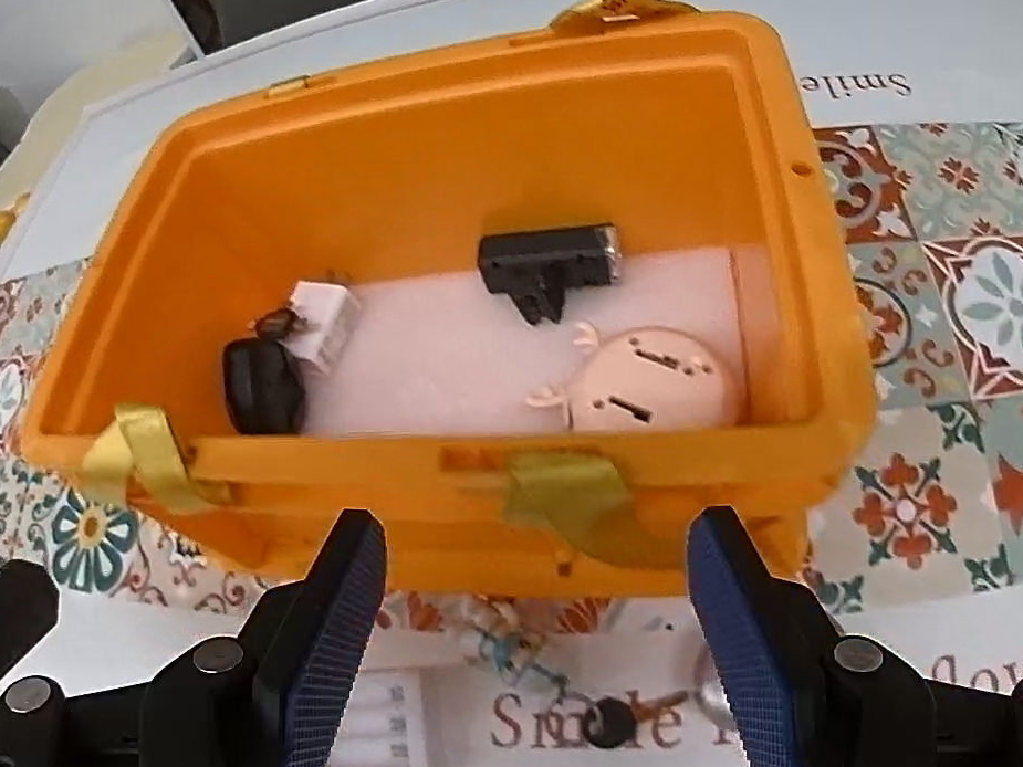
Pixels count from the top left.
Which sideways nudge to the white adapter seen at [324, 325] is the risky one with the round beige toy seen at [654, 380] nearby, right or left from the camera's view?
right
Seen from the camera, which direction should I sweep my arm to get from the round beige toy seen at [654, 380] over to the white adapter seen at [324, 325]: right or left?
left
